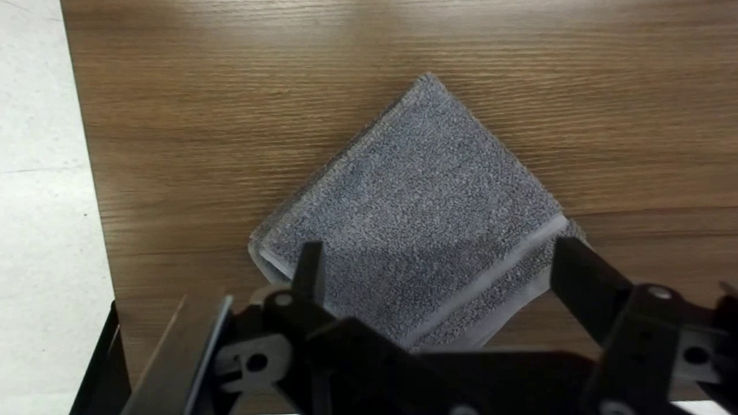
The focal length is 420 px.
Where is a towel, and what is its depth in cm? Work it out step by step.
Location: (436, 221)
Opposite edges: (335, 156), (496, 330)
Size in the image = sqrt((496 - 335)**2 + (330 - 156)**2) = 237 px
Real size ~ 18.4 cm
Distance = focal length * real size / size in the image = 420 * 18.4 / 237 = 32.6 cm
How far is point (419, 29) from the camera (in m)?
0.284
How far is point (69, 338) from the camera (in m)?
1.110
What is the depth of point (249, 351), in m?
0.107
